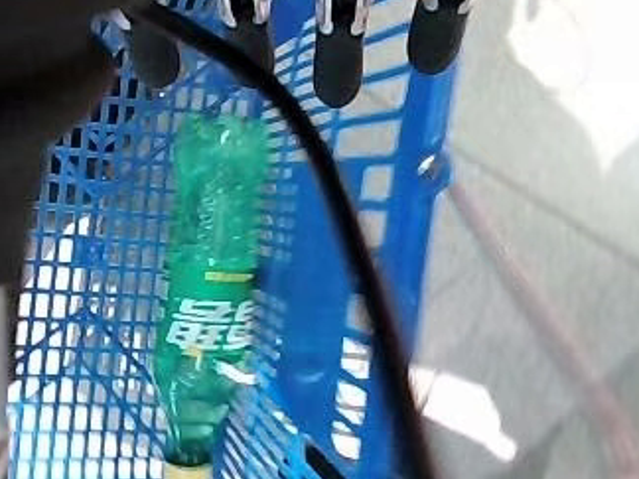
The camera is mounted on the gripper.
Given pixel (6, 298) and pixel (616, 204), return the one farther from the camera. pixel (616, 204)
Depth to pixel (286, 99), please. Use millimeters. around 192 millimetres
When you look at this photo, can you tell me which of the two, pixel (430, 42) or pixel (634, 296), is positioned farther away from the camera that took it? pixel (634, 296)
